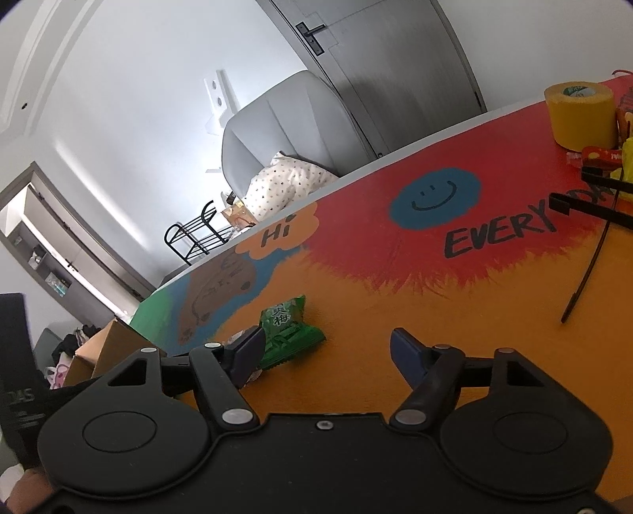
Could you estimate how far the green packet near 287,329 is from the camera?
Roughly 0.215 meters.
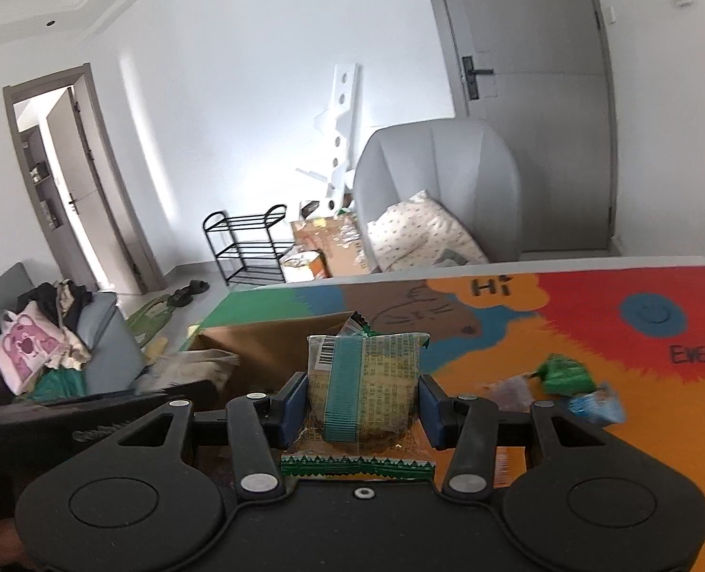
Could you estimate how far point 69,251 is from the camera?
Roughly 2.806 meters.
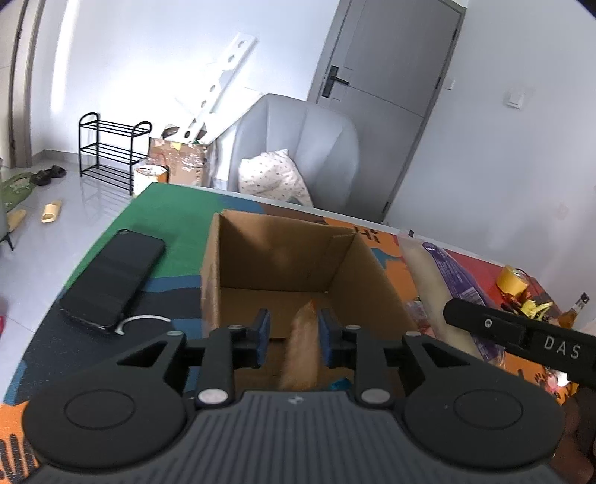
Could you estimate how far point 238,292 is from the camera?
Roughly 0.313 meters.
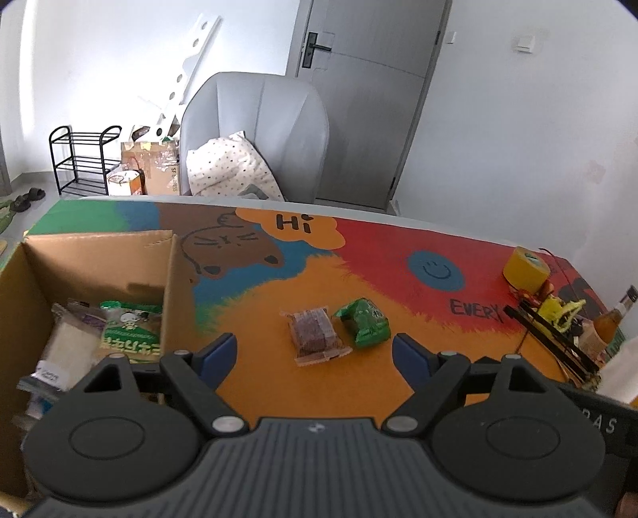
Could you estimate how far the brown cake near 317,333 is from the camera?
Roughly 0.262 meters.
